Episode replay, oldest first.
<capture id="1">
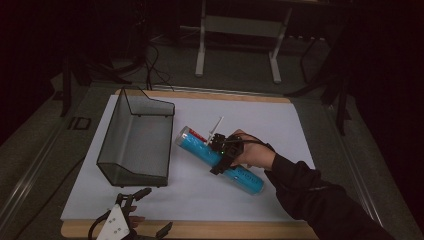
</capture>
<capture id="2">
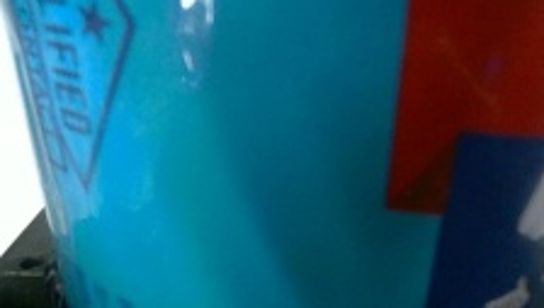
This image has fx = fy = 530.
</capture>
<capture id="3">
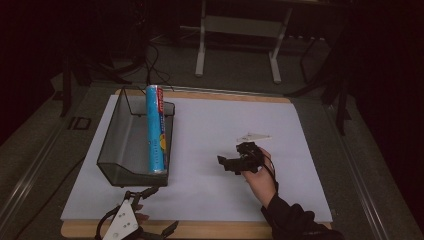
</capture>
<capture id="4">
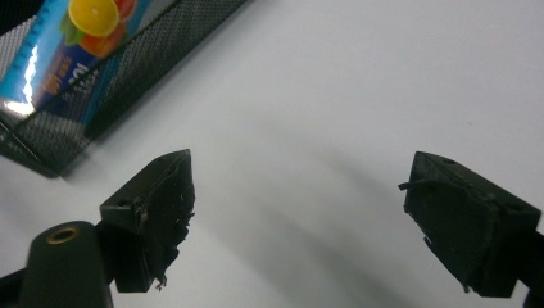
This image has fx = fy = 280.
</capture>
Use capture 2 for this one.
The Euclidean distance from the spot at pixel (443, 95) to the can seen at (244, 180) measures 1.6 cm.
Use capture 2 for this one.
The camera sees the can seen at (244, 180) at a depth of 4.0 cm.
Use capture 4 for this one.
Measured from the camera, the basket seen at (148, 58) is 24.8 cm away.
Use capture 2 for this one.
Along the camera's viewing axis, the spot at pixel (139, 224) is 4.4 cm out.
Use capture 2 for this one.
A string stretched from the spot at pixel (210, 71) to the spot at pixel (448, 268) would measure 2.7 cm.
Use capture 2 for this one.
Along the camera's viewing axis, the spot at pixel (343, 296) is 4.5 cm out.
